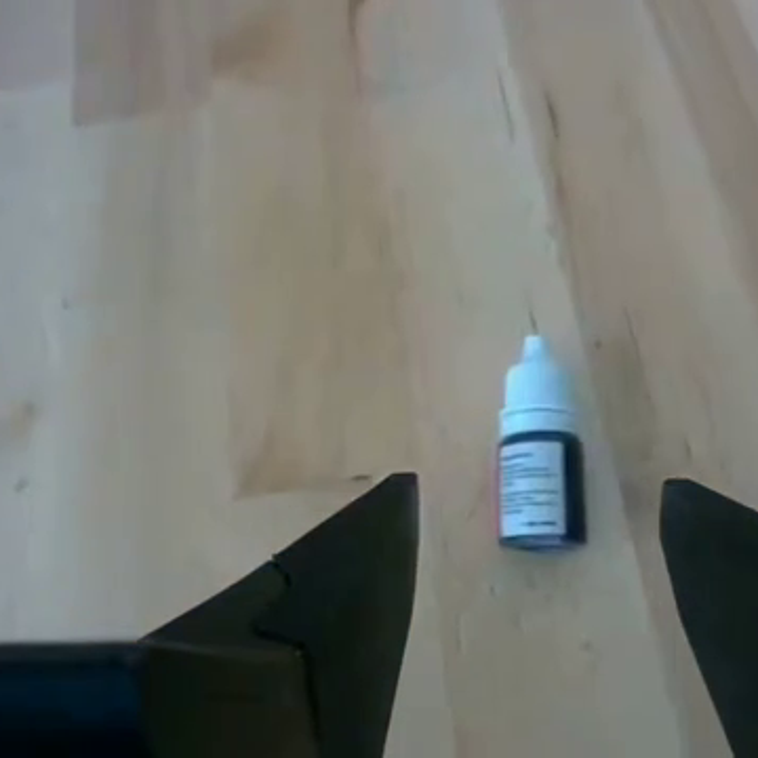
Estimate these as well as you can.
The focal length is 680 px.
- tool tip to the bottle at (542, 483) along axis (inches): 1.2
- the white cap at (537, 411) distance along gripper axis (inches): 1.6
